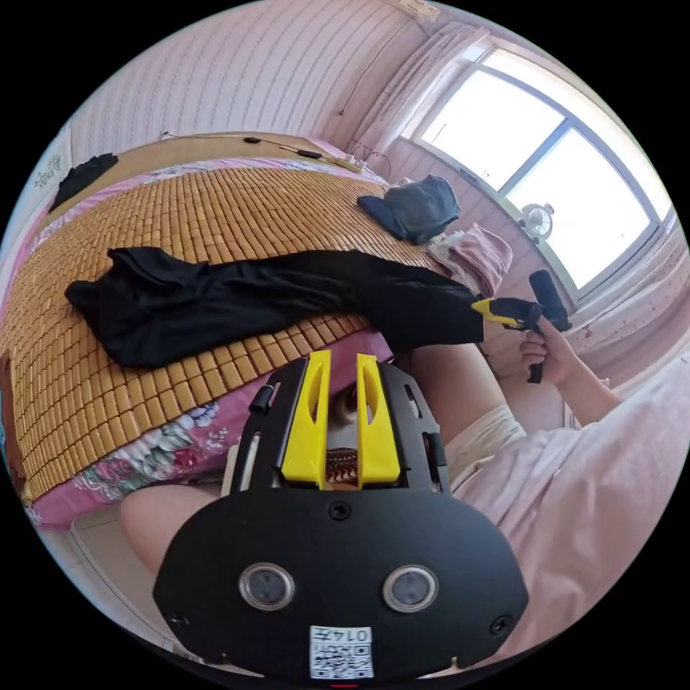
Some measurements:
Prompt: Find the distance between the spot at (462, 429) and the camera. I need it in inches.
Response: 12.3in.

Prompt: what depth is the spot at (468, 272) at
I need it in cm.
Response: 61.3cm.

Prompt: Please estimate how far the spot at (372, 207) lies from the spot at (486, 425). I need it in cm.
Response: 75.9cm.

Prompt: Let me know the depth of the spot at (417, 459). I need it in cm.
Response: 6.5cm.

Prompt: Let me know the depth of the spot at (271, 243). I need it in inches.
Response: 15.4in.

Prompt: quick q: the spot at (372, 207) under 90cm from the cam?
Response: Yes.

